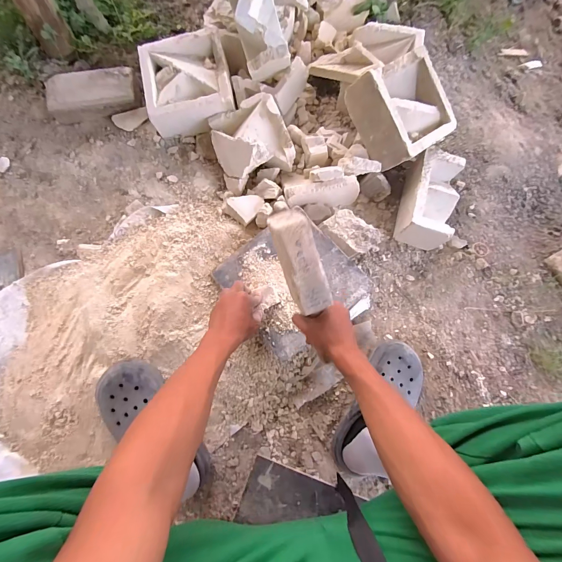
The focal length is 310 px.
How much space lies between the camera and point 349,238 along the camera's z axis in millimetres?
664

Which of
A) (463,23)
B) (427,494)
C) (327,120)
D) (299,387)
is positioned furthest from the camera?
(463,23)

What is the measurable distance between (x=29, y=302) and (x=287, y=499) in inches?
25.81

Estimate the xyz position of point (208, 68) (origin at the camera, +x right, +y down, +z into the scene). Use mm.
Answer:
(-178, -519, 765)

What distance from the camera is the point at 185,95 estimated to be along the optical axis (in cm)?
74.0

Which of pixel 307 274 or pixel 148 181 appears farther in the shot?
pixel 148 181

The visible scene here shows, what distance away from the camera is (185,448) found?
300 mm

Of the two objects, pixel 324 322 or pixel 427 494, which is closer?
pixel 427 494

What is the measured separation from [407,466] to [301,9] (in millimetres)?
1080

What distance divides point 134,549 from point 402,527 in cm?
30.6

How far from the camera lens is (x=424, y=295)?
0.727 m

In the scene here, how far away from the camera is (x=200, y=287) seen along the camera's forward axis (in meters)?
0.646

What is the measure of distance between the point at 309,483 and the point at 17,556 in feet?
1.314

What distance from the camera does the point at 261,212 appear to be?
702 mm

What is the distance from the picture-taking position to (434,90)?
718 millimetres

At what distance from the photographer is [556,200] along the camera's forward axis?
808mm

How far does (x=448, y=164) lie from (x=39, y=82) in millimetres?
1049

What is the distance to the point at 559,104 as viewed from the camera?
1.129 meters

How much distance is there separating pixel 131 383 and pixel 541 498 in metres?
0.551

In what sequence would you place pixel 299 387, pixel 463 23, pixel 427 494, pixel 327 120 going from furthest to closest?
pixel 463 23, pixel 327 120, pixel 299 387, pixel 427 494

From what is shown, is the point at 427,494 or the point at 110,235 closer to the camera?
the point at 427,494

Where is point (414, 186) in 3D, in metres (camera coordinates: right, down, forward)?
(0.303, -0.213, 0.707)

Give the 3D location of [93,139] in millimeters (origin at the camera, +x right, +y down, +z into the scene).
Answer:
(-480, -361, 799)
